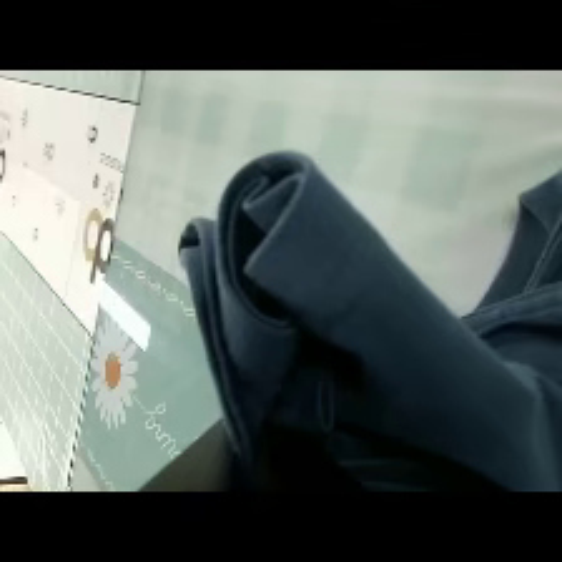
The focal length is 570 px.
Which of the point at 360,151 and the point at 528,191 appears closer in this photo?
the point at 528,191

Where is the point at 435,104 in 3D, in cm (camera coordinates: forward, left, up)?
(29.9, -9.9, 10.8)

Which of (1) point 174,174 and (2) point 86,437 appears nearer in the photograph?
(1) point 174,174

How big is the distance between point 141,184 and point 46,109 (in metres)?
0.407

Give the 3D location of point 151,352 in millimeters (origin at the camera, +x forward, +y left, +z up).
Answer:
(574, 92, -40)

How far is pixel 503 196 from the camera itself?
0.267 m

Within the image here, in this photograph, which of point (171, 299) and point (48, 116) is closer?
point (171, 299)

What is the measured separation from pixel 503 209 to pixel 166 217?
34.9cm

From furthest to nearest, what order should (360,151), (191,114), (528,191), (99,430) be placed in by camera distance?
(99,430), (191,114), (360,151), (528,191)

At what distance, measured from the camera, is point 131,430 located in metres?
0.610

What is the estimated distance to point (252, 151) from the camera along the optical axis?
437 mm

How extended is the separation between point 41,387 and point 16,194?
15.12 inches

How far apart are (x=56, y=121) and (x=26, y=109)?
0.631 ft

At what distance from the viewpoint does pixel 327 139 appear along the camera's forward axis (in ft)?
1.207

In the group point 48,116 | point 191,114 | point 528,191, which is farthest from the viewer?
point 48,116

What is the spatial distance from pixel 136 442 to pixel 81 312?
0.227 m

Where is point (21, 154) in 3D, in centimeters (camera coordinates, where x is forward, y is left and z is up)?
(103.6, 40.0, 28.4)

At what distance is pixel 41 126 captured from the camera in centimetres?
92.9

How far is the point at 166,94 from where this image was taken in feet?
1.840

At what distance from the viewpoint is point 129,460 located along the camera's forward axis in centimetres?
61.2

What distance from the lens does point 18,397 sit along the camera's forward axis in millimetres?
1016

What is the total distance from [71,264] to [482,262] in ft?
2.047

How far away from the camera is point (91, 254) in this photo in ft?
2.376
